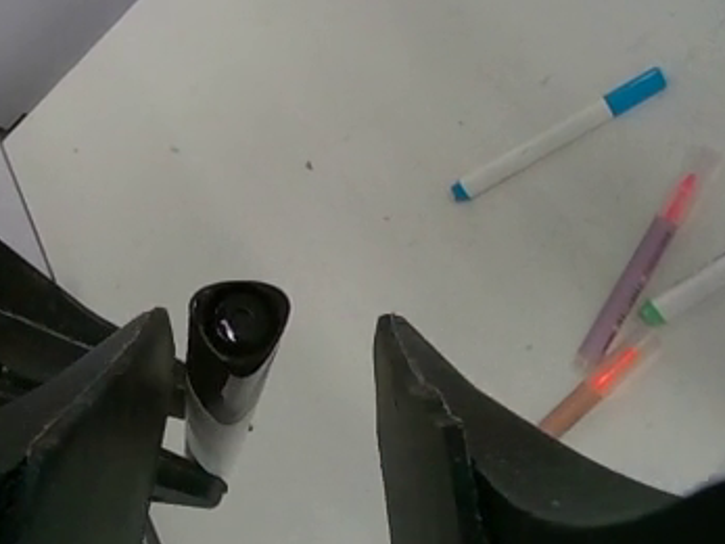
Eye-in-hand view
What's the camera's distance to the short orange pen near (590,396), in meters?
0.394 meters.
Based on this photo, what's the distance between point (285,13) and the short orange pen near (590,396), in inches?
Just about 13.3 inches.
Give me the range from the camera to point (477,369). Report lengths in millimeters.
Around 430 millimeters.
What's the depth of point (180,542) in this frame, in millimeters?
Somewhere near 483 millimeters.
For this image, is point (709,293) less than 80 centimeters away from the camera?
Yep.
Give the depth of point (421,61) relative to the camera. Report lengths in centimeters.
Estimated at 50.3 centimeters.
